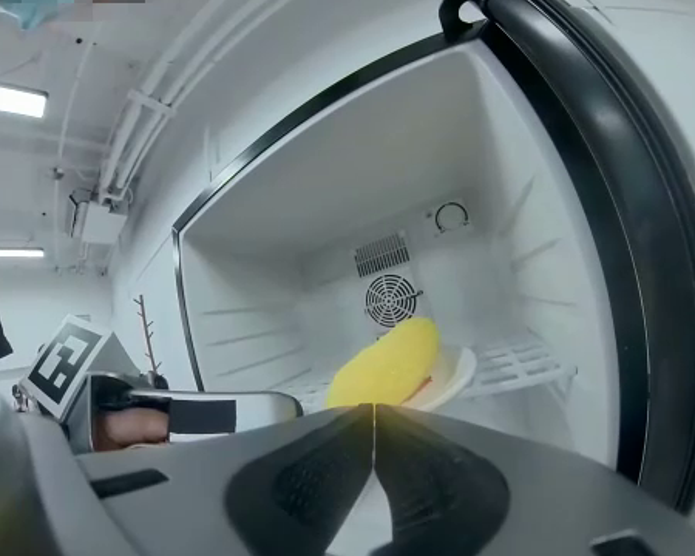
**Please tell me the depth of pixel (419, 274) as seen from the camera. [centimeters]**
33.0 cm

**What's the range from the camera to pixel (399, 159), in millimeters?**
232 mm

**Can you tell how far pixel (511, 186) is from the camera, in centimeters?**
15.3 cm

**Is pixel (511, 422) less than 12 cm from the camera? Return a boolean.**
False

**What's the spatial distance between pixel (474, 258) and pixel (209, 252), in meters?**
0.367 m

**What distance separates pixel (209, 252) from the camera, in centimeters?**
30.7 cm

